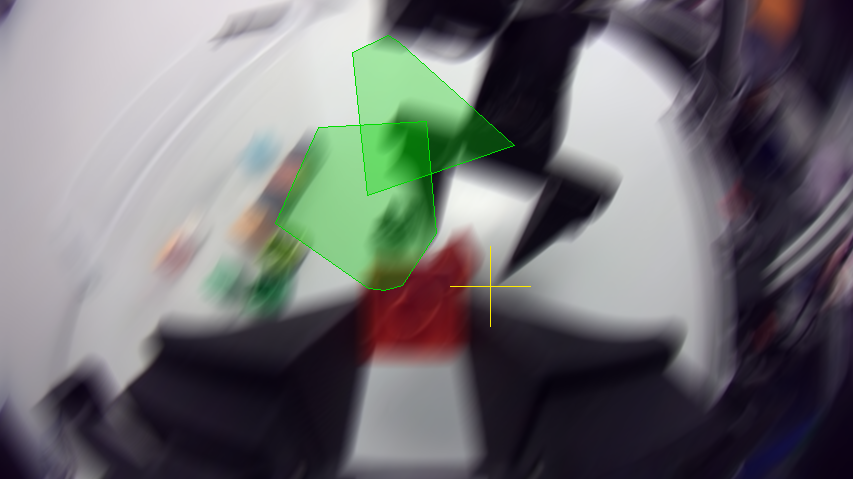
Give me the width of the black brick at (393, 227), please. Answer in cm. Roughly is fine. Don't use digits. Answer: Three centimetres.
